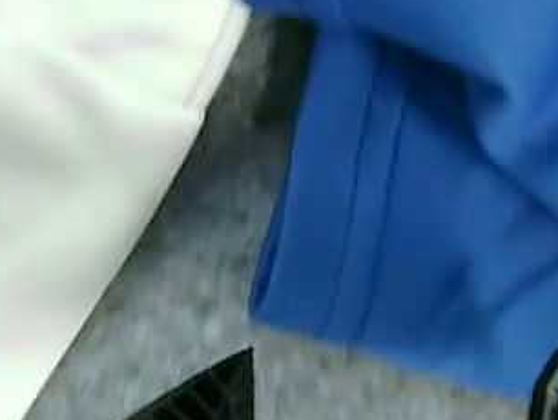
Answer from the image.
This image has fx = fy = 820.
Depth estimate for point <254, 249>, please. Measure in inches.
Around 5.7 inches.
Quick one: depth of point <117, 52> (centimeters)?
11.7 centimeters from the camera.
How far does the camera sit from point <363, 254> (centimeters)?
Somewhere near 13.7 centimeters.
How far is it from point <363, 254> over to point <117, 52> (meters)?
Best guess: 0.051 meters.
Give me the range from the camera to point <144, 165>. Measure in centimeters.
12.6 centimeters or so.
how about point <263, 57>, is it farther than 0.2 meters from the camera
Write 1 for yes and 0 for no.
0
